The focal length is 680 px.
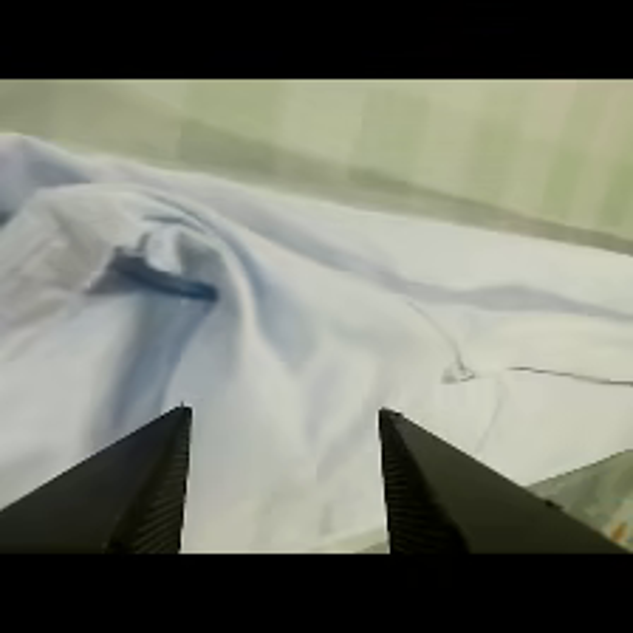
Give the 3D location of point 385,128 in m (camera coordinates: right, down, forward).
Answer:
(0.034, -0.075, 0.257)

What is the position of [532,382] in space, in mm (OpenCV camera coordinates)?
(148, 35, 423)

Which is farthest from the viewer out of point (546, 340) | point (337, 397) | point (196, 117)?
point (546, 340)

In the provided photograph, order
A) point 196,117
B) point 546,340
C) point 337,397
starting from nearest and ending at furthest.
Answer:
point 196,117 < point 337,397 < point 546,340

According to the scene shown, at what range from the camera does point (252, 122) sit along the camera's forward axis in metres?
0.22

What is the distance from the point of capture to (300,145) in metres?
0.23

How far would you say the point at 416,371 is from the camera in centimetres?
33.1

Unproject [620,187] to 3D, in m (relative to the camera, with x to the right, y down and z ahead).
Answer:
(0.190, -0.082, 0.398)

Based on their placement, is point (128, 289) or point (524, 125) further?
point (524, 125)

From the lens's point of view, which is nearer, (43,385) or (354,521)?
(43,385)

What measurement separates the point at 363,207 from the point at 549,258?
0.517 feet

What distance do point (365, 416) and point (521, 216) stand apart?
0.423 ft

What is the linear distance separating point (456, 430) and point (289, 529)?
0.393 feet

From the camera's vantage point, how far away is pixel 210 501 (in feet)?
0.91

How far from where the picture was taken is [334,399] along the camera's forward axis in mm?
299

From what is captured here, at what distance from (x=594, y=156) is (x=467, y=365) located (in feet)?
0.43

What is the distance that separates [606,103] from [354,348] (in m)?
0.19

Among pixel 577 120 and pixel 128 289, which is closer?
pixel 128 289

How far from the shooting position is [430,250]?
0.993ft

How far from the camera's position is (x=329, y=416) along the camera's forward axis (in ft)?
0.99

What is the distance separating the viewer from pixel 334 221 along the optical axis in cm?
25.7

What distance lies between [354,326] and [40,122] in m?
0.15

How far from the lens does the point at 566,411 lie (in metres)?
0.47
